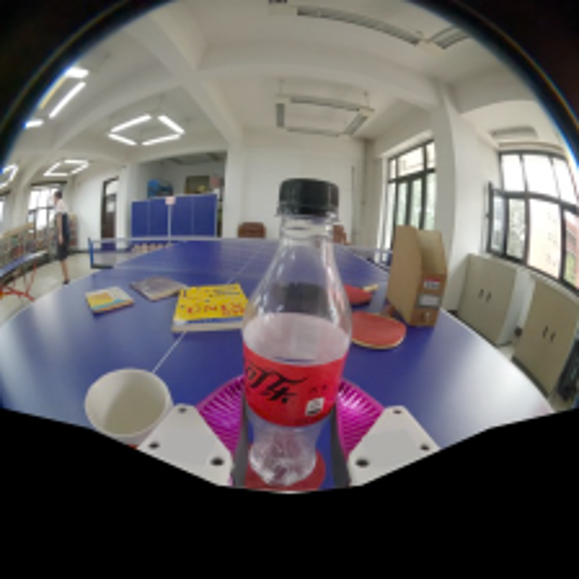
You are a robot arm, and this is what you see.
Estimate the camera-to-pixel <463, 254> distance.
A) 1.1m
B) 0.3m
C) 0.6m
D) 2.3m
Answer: D) 2.3m
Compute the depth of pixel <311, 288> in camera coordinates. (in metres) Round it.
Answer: 0.1m
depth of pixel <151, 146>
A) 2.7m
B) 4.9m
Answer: B) 4.9m
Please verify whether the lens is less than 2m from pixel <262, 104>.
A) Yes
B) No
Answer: B) No
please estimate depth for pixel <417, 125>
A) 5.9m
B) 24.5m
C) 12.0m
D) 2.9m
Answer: D) 2.9m
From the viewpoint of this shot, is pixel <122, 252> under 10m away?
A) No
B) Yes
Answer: B) Yes
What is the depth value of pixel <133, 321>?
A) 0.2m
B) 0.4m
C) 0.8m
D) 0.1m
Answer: B) 0.4m
